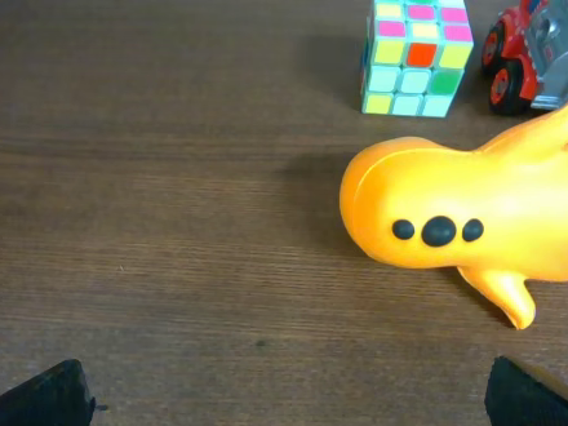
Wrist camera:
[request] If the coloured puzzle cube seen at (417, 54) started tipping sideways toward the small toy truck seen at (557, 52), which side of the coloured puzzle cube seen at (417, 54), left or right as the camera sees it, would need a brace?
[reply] right
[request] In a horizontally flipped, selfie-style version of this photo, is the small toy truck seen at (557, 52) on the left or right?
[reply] left
